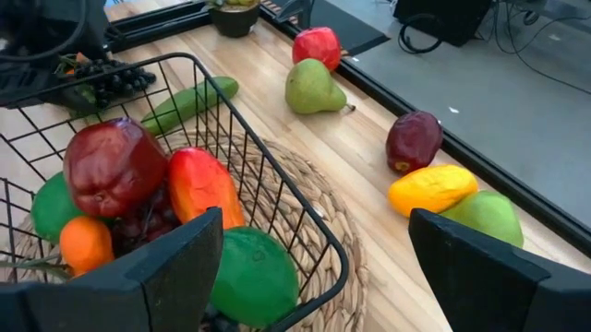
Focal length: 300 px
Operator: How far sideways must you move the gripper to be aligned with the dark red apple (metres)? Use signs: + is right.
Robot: -0.152
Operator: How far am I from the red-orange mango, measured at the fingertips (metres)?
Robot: 0.182
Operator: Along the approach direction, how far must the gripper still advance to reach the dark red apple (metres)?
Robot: 0.124
